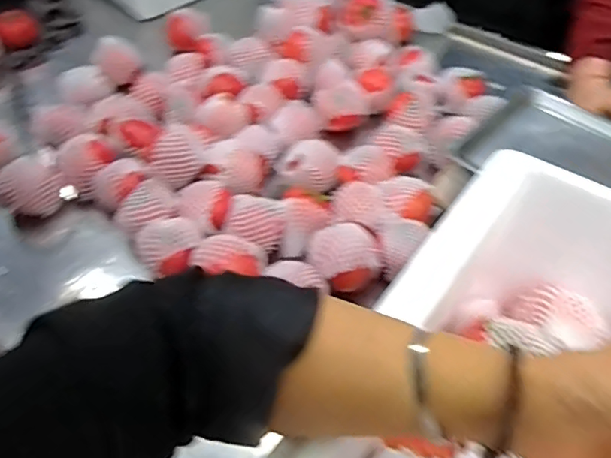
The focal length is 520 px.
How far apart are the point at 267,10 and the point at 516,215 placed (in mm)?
741

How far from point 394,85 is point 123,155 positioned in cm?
48.9

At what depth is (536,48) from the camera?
1.111m

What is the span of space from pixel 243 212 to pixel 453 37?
2.523 feet

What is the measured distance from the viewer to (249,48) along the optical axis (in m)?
0.961

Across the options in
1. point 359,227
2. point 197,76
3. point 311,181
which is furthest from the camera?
point 197,76

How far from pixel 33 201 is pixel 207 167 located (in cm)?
25.8

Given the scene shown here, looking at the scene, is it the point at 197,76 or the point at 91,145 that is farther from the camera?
the point at 197,76

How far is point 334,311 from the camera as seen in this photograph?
0.272 metres

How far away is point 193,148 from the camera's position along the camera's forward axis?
750mm

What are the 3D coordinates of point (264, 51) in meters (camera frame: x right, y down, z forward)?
(-0.075, -0.328, 0.961)

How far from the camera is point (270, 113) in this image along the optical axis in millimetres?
885

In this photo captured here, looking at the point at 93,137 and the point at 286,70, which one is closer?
the point at 93,137

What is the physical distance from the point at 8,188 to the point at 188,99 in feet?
0.992

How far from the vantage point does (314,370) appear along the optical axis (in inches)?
9.96

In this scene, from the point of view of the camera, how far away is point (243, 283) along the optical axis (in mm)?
283

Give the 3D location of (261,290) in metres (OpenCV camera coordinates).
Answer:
(-0.024, 0.033, 0.280)

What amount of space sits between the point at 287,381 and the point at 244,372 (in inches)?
0.90

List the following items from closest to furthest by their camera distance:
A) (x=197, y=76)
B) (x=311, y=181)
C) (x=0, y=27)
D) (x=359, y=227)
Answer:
1. (x=359, y=227)
2. (x=311, y=181)
3. (x=197, y=76)
4. (x=0, y=27)

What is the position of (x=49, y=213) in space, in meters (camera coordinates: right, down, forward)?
(-0.379, -0.023, 0.774)

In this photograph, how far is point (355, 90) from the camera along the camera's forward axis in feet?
2.942

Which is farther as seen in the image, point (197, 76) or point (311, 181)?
point (197, 76)

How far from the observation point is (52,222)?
0.780 meters
